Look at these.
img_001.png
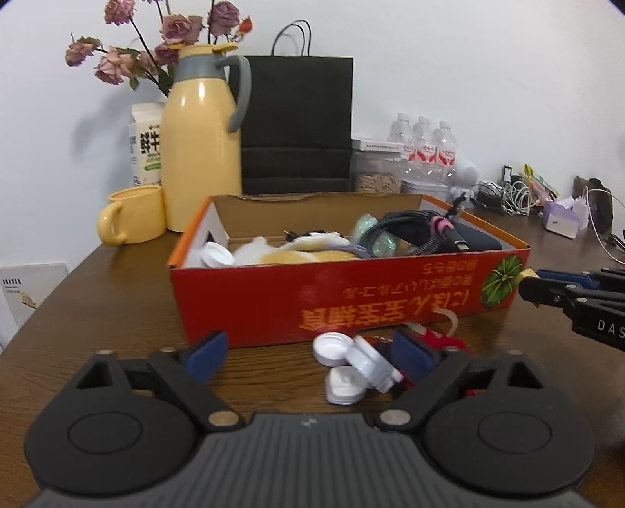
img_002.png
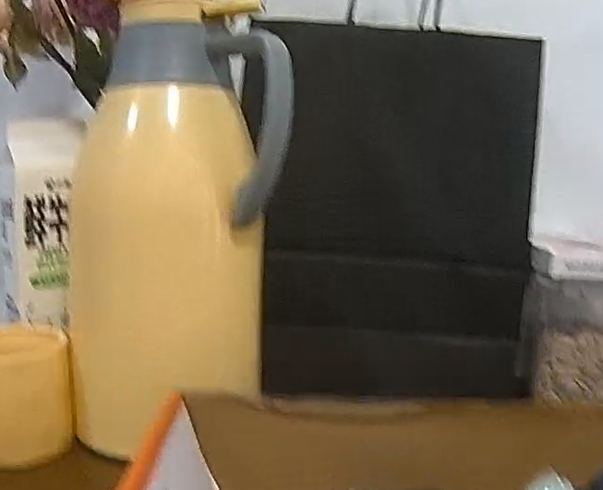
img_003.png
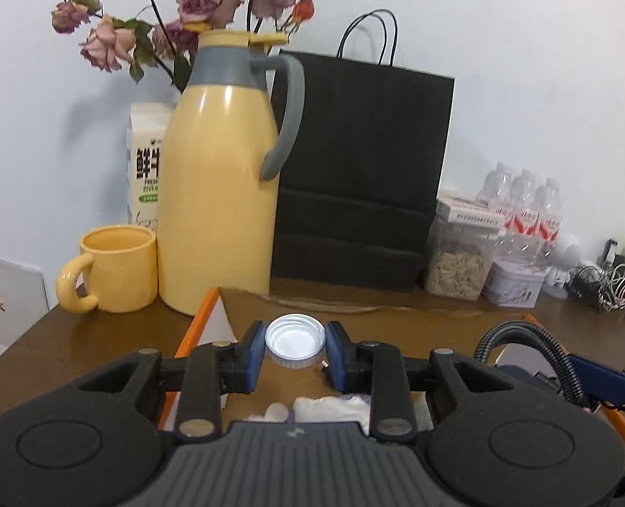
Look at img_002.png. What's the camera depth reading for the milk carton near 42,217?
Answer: Estimated at 51.9 cm.
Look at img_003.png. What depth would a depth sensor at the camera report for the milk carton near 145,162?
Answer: About 38.8 cm.
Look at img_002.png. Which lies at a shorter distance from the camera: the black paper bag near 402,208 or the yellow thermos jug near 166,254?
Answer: Should be the yellow thermos jug.
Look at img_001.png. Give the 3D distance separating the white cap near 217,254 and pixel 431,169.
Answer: I'd say 62.8 cm.
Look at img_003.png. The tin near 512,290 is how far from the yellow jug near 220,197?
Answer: My estimate is 47.0 cm.
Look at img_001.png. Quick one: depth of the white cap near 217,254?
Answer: Close to 25.1 cm.
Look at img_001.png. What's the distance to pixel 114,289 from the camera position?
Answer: I'd estimate 28.2 cm.
